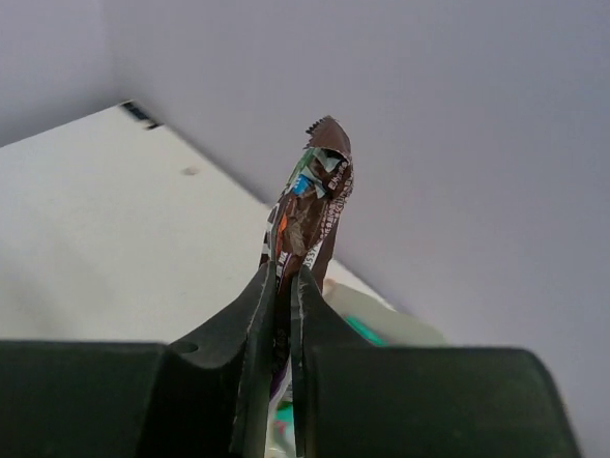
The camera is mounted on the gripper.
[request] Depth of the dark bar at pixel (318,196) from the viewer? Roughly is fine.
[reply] 14 centimetres.
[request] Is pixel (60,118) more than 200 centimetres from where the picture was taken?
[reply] Nope.
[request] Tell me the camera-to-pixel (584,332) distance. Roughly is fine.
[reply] 52 centimetres.
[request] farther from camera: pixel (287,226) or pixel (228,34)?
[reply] Pixel (228,34).
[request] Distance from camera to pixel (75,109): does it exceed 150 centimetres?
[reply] Nope.
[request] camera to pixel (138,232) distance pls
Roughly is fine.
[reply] 71 centimetres.
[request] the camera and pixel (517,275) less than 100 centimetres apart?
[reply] Yep.
